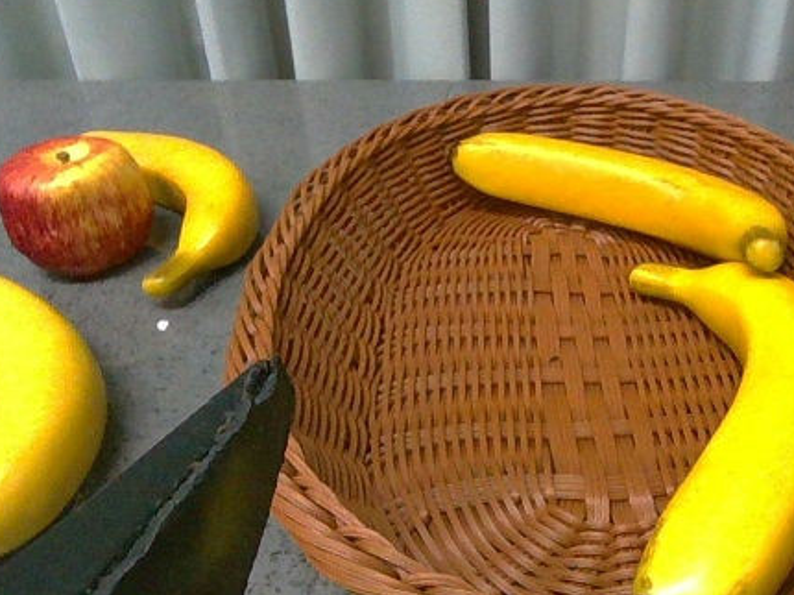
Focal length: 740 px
<question>Judging by the picture, is the curved banana seen at (x=28, y=457) right of the gripper or left of it?
A. right
B. left</question>
<answer>B</answer>
<question>If the goal is alignment with the red apple seen at (x=72, y=193), is the correct sideways move for the gripper right or left?
A. right
B. left</question>
<answer>B</answer>
<question>Using the curved banana seen at (x=28, y=457) as the baseline, is the red apple seen at (x=72, y=193) closer to the camera or farther from it?
A. closer
B. farther</question>
<answer>B</answer>
<question>To steer the gripper away from the curved banana seen at (x=28, y=457), which vertical direction in the image is correct?
A. down
B. up</question>
<answer>B</answer>
